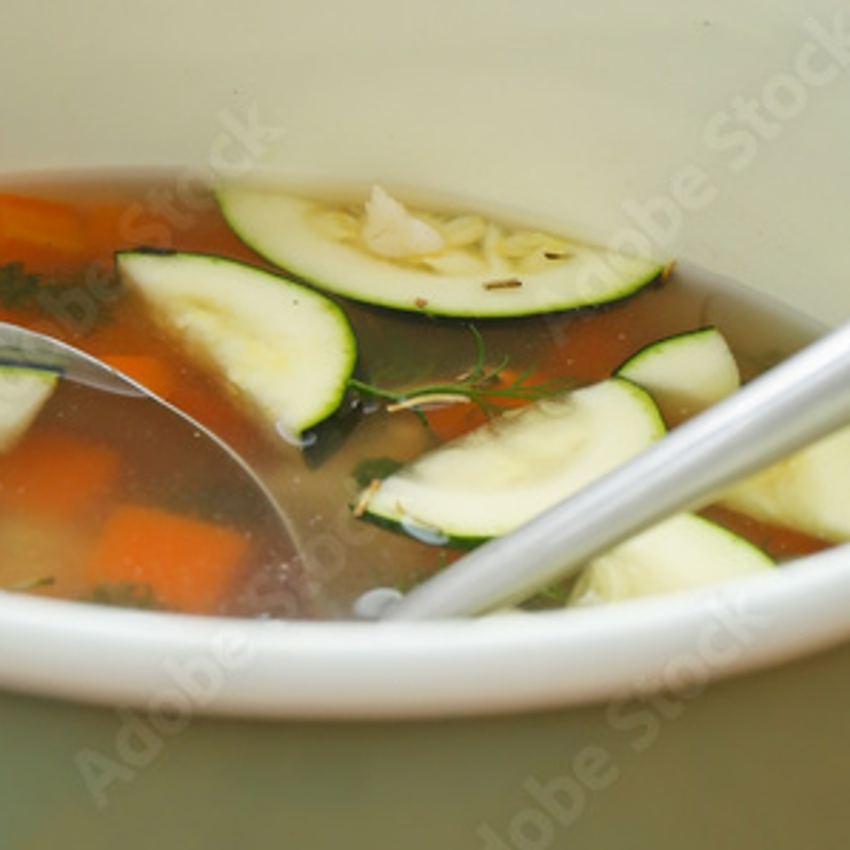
[request] Need the zucchini slice @ (432, 255)'s length. I need it in centimetres. Reply in plain English.
[reply] Lengthwise, the zucchini slice @ (432, 255) comes in at around 6 centimeters.
[request] What depth would a depth sensor at the camera report for the zucchini slice @ (432, 255), in centimetres? Reply in plain English.
[reply] The photo places the zucchini slice @ (432, 255) at a depth of 65 centimeters.
